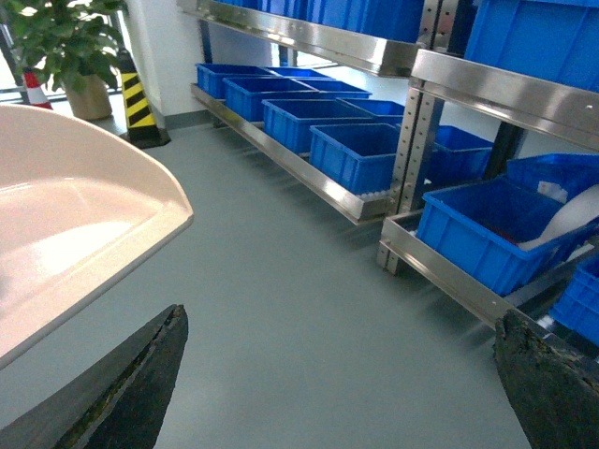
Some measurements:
lens-to-point at (539, 43) distance ... 31 inches
foreground pick, the point at (379, 59) vs the point at (569, 108) ... The point at (569, 108)
estimated depth of the point at (67, 169) ... 12 inches
the point at (379, 59) distance from the point at (539, 43) ... 18 inches
